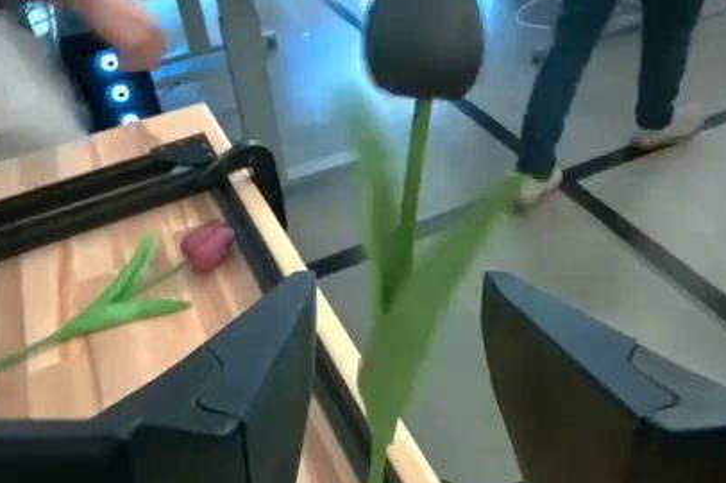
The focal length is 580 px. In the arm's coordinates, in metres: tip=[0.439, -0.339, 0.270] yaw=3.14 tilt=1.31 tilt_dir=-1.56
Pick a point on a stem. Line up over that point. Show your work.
Stem: at (397, 260)
Going straight down, the gripper lands: below the picture
Error right in the picture ≈ -0.001 m
Error up in the picture ≈ 0.056 m
Picture right, in the arm's axes = (cos(yaw), sin(yaw)) = (cos(3.14), sin(3.14)) = (-1.000, 0.002)
Picture up, in the arm's axes = (-sin(yaw), cos(yaw)) = (-0.002, -1.000)
Move = error right × picture right + error up × picture up = -0.001 × (-1.000, 0.002) + 0.056 × (-0.002, -1.000) = (0.001, -0.056) m
Goal = tip + move = (0.439, -0.339) + (0.001, -0.056) = (0.440, -0.395) m
Length of the move = √(0.001² + (-0.056)²) = 0.056 m
Lined up before the move (within 0.02 m)? 0.056 ≥ 0.02, so no
